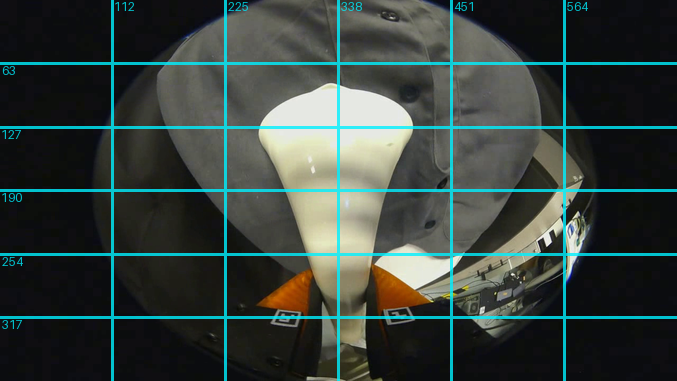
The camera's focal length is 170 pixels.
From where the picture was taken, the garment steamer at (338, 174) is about 4.4 inches away.
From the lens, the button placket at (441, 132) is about 5.4 inches away.
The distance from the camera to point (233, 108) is 4.3 inches.
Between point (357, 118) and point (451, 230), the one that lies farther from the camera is point (451, 230).
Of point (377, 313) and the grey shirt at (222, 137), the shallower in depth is point (377, 313).
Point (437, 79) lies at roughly 3.9 inches from the camera.
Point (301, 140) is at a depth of 4.3 inches.
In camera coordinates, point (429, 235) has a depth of 9.5 inches.
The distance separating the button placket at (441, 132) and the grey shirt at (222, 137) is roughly 8.4 inches.
